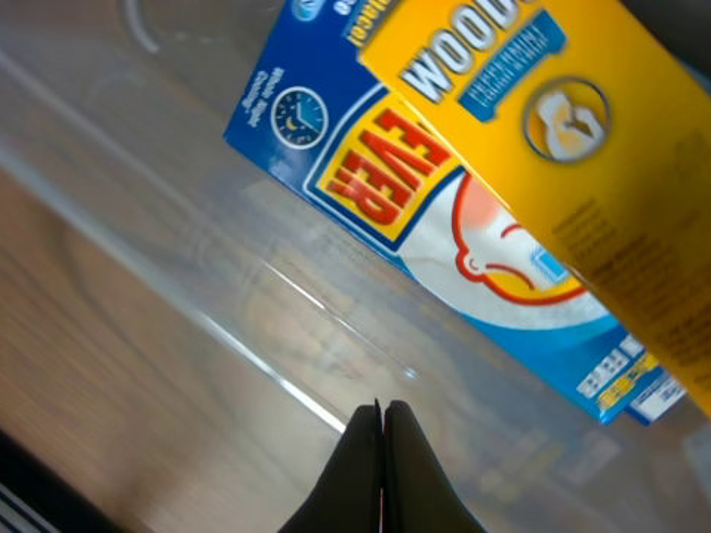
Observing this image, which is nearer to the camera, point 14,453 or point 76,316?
point 76,316

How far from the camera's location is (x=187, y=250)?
0.771ft

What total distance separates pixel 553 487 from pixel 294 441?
0.125 metres

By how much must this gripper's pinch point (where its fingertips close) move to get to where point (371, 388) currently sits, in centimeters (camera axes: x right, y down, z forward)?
(0.2, 2.2, 12.8)

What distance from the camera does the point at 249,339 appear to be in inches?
9.36

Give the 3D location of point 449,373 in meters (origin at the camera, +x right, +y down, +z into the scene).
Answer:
(0.041, 0.047, 0.208)

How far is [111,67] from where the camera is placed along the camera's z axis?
0.220 m

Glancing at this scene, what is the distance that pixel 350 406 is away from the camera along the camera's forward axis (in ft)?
0.753

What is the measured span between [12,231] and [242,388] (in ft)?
0.503

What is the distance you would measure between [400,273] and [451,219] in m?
0.049

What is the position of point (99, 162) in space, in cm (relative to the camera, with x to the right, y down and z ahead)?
(-12.3, -5.0, 23.7)

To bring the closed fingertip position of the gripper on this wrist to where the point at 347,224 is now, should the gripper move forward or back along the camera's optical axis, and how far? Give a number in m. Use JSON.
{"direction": "forward", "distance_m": 0.074}

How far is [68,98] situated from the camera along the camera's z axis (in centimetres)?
23.2

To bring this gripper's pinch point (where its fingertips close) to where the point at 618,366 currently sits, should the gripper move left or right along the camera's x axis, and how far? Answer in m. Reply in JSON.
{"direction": "right", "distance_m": 0.082}

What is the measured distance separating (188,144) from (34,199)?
0.102m

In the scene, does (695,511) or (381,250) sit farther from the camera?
(695,511)

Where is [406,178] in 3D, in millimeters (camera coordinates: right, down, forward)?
(17, -29, 158)

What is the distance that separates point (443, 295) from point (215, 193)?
117 millimetres

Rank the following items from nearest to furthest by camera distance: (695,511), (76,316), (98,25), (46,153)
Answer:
(695,511)
(98,25)
(46,153)
(76,316)

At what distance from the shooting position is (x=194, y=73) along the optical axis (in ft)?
0.682

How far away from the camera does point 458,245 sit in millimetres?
160

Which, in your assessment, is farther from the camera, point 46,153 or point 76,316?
point 76,316

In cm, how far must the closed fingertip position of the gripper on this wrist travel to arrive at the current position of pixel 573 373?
9.5

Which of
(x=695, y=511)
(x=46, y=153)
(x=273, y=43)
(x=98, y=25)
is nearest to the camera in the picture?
(x=273, y=43)

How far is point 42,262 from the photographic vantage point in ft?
0.882

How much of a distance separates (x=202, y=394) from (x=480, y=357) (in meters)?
0.148

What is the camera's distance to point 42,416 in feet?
0.999
